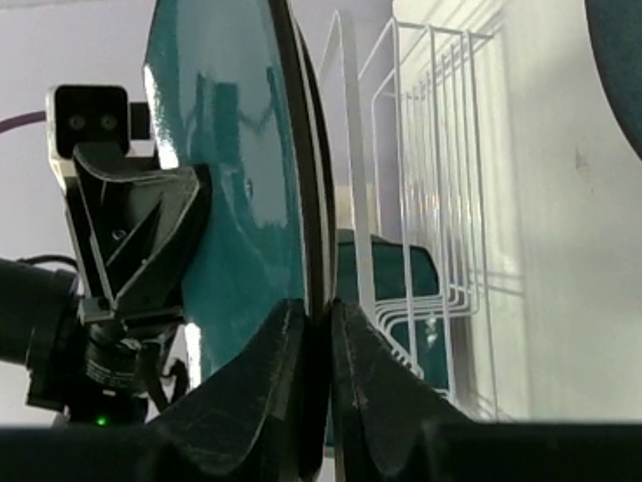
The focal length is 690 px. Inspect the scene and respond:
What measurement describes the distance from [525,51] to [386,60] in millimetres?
460

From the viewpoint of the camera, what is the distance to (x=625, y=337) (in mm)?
347

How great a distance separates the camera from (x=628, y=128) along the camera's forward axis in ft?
0.894

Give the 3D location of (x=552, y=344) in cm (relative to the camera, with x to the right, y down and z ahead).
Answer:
(14.8, 6.6, 44.4)

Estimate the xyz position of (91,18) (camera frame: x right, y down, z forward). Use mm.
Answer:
(-290, -282, 854)

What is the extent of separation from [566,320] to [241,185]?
0.283m

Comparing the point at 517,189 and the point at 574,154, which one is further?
the point at 517,189

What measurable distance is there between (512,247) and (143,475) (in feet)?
1.601

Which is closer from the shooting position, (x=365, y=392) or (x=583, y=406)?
(x=365, y=392)

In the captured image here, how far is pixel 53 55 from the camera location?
851 millimetres

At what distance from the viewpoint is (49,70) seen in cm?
85.0

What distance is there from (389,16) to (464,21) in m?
0.334

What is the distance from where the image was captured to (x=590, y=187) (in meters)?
0.372

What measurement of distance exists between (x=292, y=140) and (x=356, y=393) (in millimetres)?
64

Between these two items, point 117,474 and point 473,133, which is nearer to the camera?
point 117,474

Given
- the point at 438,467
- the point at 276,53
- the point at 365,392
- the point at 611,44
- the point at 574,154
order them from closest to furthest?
the point at 438,467, the point at 365,392, the point at 276,53, the point at 611,44, the point at 574,154

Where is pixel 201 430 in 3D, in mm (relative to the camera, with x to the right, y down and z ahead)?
(-13, 21, 77)

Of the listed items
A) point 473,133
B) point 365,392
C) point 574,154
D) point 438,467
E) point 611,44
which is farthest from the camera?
point 473,133

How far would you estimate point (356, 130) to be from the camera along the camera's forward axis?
0.470 meters

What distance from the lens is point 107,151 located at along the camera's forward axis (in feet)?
1.122

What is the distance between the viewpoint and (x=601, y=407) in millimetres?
380

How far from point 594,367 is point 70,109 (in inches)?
12.70

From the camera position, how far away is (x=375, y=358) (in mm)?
104
